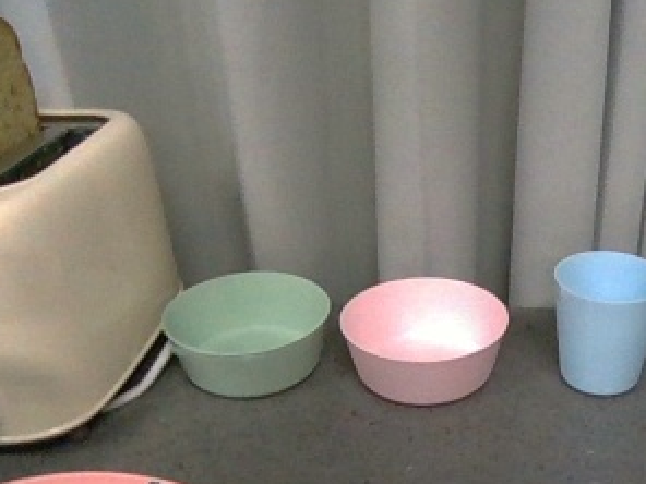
> Quick one: depth of the spot at pixel <500, 31>?
63.2 centimeters
> Quick one: depth of the spot at pixel <407, 293>?
65.0 centimeters
> Quick one: depth of the spot at pixel <228, 469>?
53.2 centimeters
> Quick one: depth of the spot at pixel <516, 389>?
58.3 centimeters
> Quick one: depth of the spot at pixel <234, 284>?
67.5 centimeters
